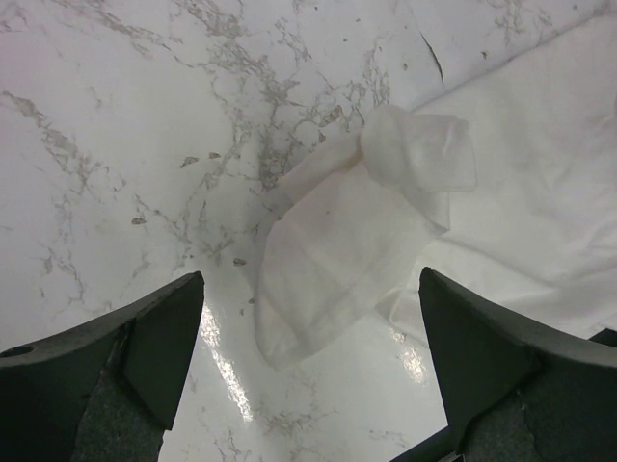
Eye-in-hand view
(1) Estimate the camera's range to the spot at (254,201).
Solution: 31.4 cm
(2) Estimate the camera's range to the spot at (496,59).
Solution: 36.2 cm
(3) Estimate the camera's range to the spot at (109,141).
Solution: 29.5 cm
(4) Estimate the camera's range to the spot at (416,435).
Solution: 33.6 cm
(5) Estimate the camera's range to the spot at (416,80).
Solution: 34.5 cm
(6) Estimate the camera's range to the spot at (487,64).
Solution: 35.9 cm
